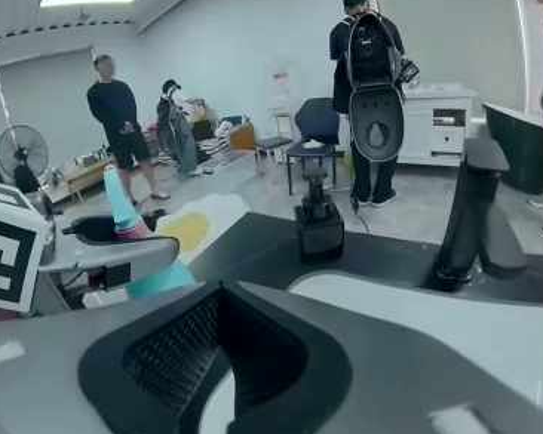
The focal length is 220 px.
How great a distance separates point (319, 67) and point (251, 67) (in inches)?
36.05

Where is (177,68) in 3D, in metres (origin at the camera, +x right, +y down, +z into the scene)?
(-1.521, -2.463, 2.988)

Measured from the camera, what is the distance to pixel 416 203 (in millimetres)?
1678

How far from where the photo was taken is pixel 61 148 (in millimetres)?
2611

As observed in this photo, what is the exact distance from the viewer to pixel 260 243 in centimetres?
41.4

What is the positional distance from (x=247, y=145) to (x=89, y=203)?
96.58 inches

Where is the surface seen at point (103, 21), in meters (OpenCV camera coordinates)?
(-2.754, -3.250, 2.190)

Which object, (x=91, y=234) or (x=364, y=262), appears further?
(x=364, y=262)

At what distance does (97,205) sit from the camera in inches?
99.50

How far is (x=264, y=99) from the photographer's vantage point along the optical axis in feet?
8.87

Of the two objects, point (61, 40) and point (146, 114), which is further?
point (146, 114)

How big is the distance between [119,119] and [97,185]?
6.956 feet

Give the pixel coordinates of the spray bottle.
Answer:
(163, 279)

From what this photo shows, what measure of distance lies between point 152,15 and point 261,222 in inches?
170.29

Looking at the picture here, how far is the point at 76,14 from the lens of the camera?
1.63 m

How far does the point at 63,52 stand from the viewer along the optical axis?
6.652ft

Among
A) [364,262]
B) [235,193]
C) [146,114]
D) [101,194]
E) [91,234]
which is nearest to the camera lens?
[91,234]

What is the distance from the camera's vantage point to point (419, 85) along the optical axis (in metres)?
1.88
